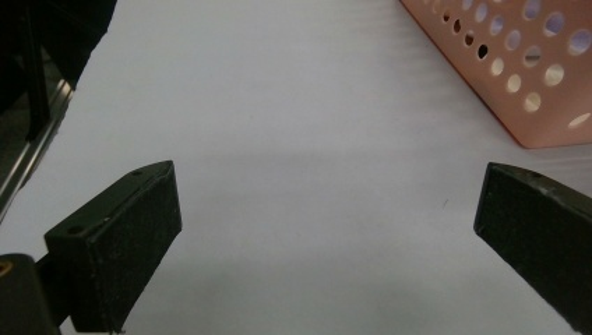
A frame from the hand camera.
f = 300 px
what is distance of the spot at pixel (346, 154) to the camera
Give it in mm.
154 mm
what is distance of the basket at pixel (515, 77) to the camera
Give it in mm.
159 mm
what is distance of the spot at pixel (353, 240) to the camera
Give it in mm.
125 mm
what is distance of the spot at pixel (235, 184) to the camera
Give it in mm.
141 mm
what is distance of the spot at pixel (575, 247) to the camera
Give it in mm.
63 mm
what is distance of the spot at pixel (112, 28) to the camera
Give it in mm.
221 mm
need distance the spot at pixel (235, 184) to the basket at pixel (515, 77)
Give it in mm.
156 mm
